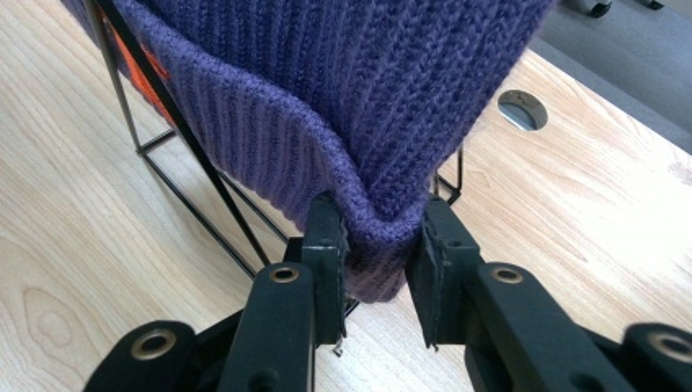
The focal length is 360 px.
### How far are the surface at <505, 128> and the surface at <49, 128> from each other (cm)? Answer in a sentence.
The direct distance between the surface at <505, 128> and the surface at <49, 128> works out to 37.1cm.

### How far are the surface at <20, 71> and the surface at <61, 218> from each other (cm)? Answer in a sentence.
The direct distance between the surface at <20, 71> and the surface at <61, 218> works out to 14.2cm.

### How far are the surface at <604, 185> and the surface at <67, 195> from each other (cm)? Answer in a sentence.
The direct distance between the surface at <604, 185> and the surface at <67, 195> works out to 42.2cm.

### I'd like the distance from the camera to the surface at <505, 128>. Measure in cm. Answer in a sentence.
By my estimate, the surface at <505, 128> is 32.2cm from the camera.

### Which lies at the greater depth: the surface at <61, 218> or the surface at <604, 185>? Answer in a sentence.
Checking the surface at <61, 218> against the surface at <604, 185>, the farther from the camera turns out to be the surface at <604, 185>.

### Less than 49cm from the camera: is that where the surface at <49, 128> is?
Yep

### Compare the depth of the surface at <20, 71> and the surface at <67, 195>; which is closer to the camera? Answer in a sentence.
Out of the surface at <20, 71> and the surface at <67, 195>, closest to the camera is the surface at <67, 195>.

